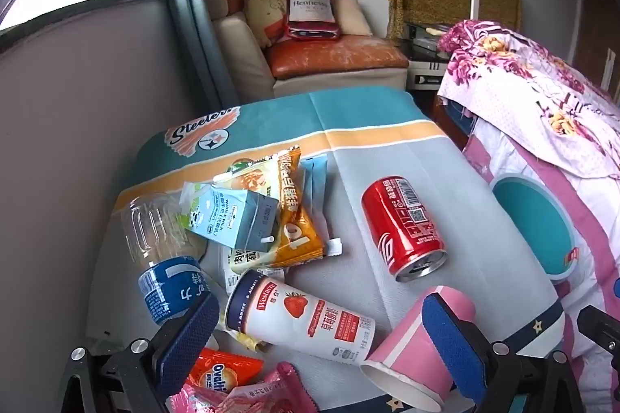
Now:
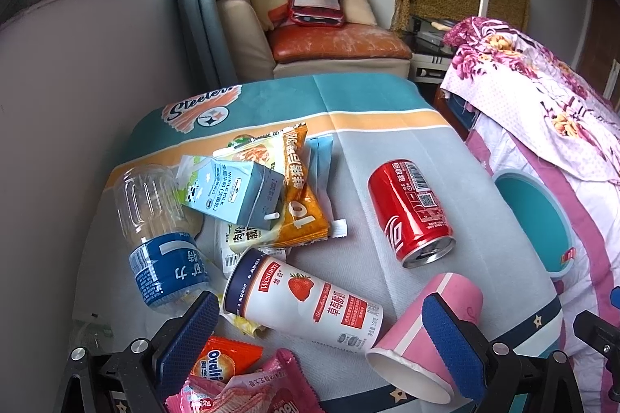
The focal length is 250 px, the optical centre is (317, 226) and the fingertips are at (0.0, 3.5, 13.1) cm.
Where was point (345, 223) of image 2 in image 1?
[340, 242]
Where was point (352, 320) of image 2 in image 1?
[344, 334]
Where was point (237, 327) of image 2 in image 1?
[240, 342]
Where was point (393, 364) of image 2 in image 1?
[384, 375]
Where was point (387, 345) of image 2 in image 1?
[377, 357]
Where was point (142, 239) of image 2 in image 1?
[150, 264]
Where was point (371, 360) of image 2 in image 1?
[365, 371]
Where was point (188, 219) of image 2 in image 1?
[192, 242]
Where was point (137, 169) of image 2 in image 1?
[142, 199]
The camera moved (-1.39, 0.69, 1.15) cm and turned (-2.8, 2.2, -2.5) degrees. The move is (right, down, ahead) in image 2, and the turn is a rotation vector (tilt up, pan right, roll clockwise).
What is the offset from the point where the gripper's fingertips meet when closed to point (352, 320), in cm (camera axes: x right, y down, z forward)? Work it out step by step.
Match in image 1: (344, 334)
Lens distortion: small
Corrected for the turn = (344, 334) rotated by (2.8, -2.2, 2.5) degrees = (330, 320)
Disparity in x = 330 - 352 = -22 px
Pixels from centre = 330 - 317 = 13 px
Depth = (focal length × move right - pixels from centre × move ahead) / disparity = (250 × (-1.39) - 13 × 1.15) / (-22) = (-347.5 - 14.95) / (-22) = -362.45 / (-22) = 16.5 cm
Right of the camera ≈ 2.4 cm
Down from the camera ≈ 6.6 cm
From the fingertips = (right, down, depth) - fingertips = (2.4, 6.6, 16.5) - (0.0, 3.5, 13.1) = (2.4, 3.1, 3.4) cm
If I closed now, would that point be between the fingertips? no
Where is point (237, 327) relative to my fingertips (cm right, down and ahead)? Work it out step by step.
Match in image 1: (240, 342)
Lens distortion: too large to triangulate
Depth by eye ≈ 18.5 cm
Right of the camera ≈ -6.6 cm
Down from the camera ≈ 8.2 cm
From the fingertips = (right, down, depth) - fingertips = (-6.6, 8.2, 18.5) - (0.0, 3.5, 13.1) = (-6.6, 4.7, 5.4) cm
If I closed now, would that point be between the fingertips? no
